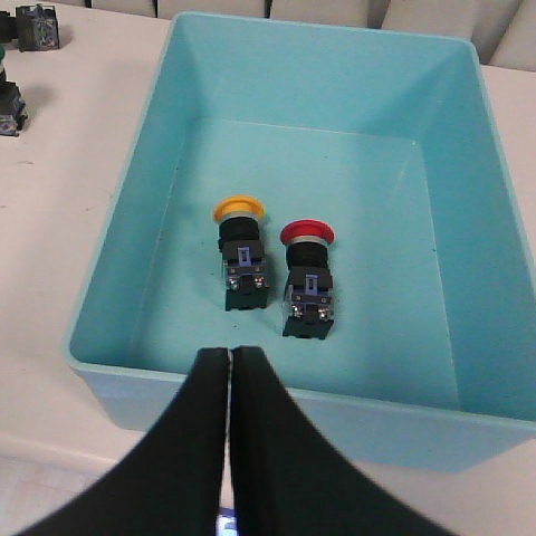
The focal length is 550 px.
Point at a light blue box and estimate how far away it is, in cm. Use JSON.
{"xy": [361, 131], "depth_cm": 50.5}
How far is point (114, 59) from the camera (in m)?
0.57
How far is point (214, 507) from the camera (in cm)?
6.5
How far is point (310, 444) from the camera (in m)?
0.08
